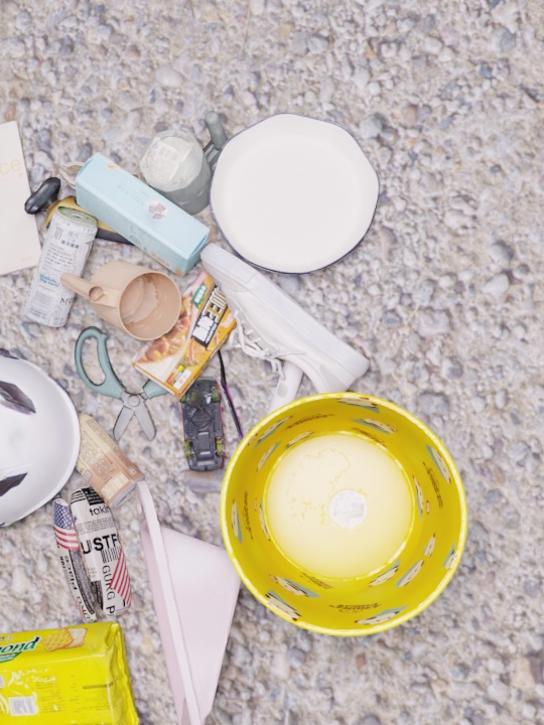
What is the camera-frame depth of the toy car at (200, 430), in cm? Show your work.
Edge pixels: (200, 378), (205, 471)
Physical size parallel to the image plane: about 11.5 cm
Apparent size = sqrt((205 - 200)^2 + (471 - 378)^2) = 93 px
Focal length: about 920 px
Distance = focal length * physical size / apparent size = 920 * 11.5 / 93 = 113.8 cm
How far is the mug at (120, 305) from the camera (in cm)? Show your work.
Edge pixels: (65, 274), (168, 332)
Physical size parallel to the image plane: about 14.4 cm
Apparent size = sqrt((168 - 65)^2 + (332 - 274)^2) = 118 px
Distance = focal length * physical size / apparent size = 920 * 14.4 / 118 = 112.3 cm
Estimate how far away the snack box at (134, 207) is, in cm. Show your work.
Edge pixels: (77, 172), (199, 257)
Physical size parallel to the image plane: about 18.4 cm
Apparent size = sqrt((199 - 77)^2 + (257 - 172)^2) = 149 px
Distance = focal length * physical size / apparent size = 920 * 18.4 / 149 = 113.6 cm
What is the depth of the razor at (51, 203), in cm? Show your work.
Edge pixels: (52, 176), (128, 244)
Physical size parallel to the image plane: about 13.3 cm
Apparent size = sqrt((128 - 52)^2 + (244 - 176)^2) = 102 px
Distance = focal length * physical size / apparent size = 920 * 13.3 / 102 = 120.0 cm
